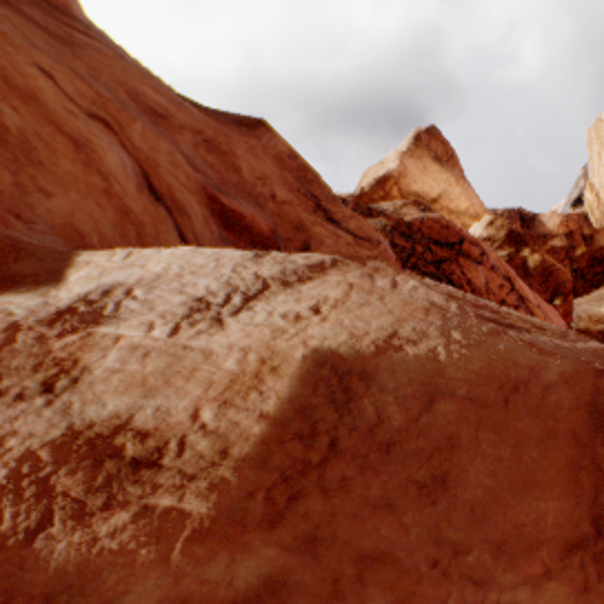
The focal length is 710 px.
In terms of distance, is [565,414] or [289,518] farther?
[565,414]

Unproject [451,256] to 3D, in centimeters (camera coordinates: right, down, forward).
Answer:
(462, -133, 2150)

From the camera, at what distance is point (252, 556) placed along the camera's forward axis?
182 centimetres

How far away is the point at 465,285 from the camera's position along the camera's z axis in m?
20.8

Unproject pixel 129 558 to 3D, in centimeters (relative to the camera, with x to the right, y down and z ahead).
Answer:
(-41, 64, 181)

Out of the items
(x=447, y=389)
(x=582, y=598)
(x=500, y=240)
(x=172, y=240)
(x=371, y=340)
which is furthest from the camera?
(x=500, y=240)

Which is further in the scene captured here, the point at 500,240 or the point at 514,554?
the point at 500,240

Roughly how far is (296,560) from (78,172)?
15.7 feet

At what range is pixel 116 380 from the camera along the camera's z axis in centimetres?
239

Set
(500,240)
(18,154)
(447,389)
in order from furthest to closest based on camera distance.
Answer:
(500,240)
(18,154)
(447,389)

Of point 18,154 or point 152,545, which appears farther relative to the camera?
point 18,154

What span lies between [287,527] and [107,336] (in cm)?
103

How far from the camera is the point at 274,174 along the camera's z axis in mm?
11045

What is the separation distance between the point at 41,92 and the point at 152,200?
1070 millimetres

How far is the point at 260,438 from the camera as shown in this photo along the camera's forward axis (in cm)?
210

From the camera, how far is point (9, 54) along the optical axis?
639cm

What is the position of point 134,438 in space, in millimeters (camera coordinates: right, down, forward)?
(-459, 407, 2166)

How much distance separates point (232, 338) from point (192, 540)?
0.81 metres

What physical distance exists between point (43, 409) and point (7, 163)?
139 inches

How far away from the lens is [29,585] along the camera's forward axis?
71.4 inches

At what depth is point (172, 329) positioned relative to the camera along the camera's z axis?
260cm

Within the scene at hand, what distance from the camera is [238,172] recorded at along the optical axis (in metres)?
10.2

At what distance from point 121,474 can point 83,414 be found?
30 centimetres
